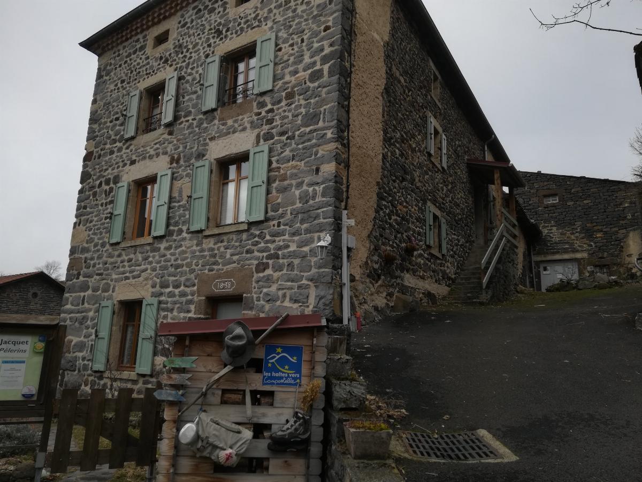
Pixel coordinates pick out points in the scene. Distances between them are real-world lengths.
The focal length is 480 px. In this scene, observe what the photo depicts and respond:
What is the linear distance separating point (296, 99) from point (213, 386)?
5.29m

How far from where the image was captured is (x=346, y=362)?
188 inches

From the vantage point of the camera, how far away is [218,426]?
3.96 meters

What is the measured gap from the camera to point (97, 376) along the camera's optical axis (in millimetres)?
9273

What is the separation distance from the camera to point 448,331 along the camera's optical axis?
8289mm

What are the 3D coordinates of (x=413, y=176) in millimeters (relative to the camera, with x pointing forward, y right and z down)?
(10664, 2081, -1446)

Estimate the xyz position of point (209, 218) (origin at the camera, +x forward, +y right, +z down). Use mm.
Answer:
(8469, -1977, -395)

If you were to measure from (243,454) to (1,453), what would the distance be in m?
3.30

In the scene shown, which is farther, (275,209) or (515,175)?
(515,175)

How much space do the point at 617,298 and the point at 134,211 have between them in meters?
10.9

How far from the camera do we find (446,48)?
1227 cm

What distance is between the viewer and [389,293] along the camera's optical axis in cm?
923

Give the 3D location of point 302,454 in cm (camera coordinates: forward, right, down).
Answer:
(416, -17, 187)

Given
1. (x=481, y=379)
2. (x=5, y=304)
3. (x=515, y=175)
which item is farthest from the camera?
(x=5, y=304)

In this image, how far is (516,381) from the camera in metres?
5.75

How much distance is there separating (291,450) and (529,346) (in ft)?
14.6

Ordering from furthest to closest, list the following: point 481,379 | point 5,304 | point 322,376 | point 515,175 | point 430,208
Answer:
point 5,304
point 515,175
point 430,208
point 481,379
point 322,376

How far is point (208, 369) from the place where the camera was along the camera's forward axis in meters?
4.24

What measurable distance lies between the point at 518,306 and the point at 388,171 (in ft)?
15.7

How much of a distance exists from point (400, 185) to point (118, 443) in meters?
7.20

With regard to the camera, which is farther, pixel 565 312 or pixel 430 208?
pixel 430 208

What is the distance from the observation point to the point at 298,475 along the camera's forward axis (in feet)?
13.5

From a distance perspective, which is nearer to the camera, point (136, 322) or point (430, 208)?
point (136, 322)
